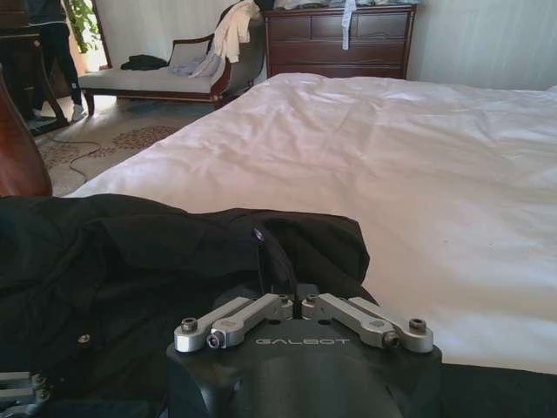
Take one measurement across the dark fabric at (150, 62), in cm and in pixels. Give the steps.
True span ≈ 45.3 cm
Opposite edges: (124, 62), (167, 62)
Span in the image = 167 - 124 = 43 px
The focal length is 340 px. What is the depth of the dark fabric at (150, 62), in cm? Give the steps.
Distance = focal length * true span / span in the image = 340 * 45.3 / 43 = 358.2 cm
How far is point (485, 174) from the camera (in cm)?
60.7
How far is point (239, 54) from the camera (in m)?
2.737
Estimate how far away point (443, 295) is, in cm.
37.7
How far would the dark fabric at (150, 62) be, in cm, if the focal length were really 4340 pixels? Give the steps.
Distance = focal length * true span / span in the image = 4340 * 45.3 / 43 = 4572.1 cm
